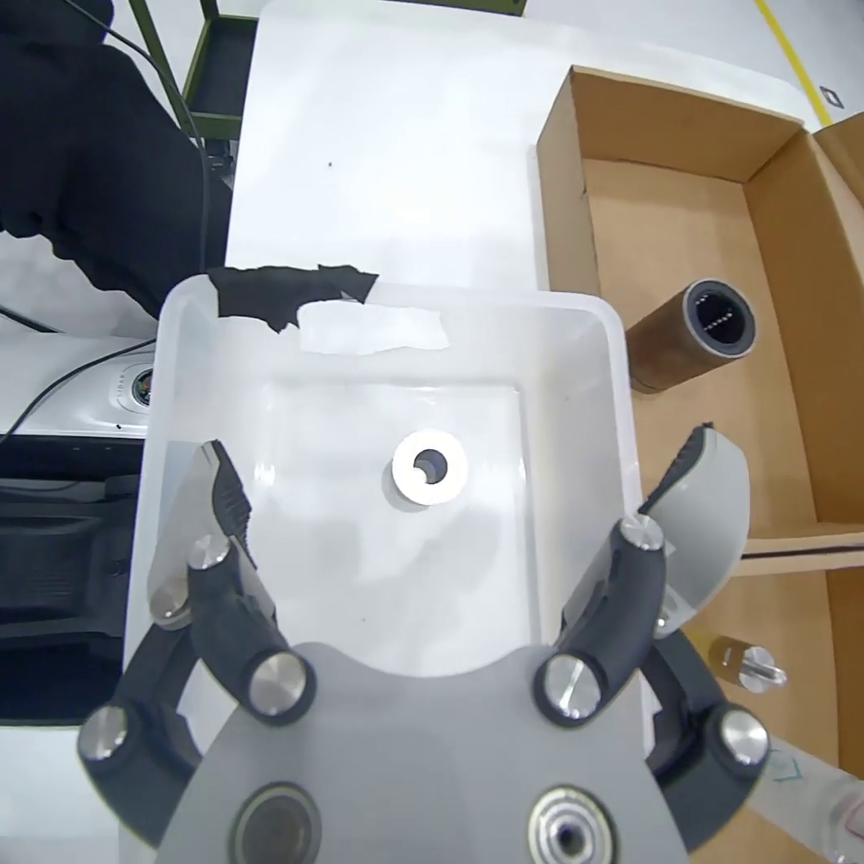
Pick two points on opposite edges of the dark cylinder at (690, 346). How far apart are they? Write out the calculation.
True size: about 4.8 cm
Edge pixels: (670, 298), (702, 373)
Size in pixels = sqrt((702 - 670)^2 + (373 - 298)^2) = 82 px
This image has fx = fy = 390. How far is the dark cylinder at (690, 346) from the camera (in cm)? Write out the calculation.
Depth = focal length * true size / size in pixels = 390 * 4.8 / 82 = 22.8 cm
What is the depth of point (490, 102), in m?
0.324
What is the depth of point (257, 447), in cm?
23.5
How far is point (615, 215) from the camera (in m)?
0.309
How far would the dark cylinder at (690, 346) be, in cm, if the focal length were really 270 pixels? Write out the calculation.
Depth = focal length * true size / size in pixels = 270 * 4.8 / 82 = 15.8 cm
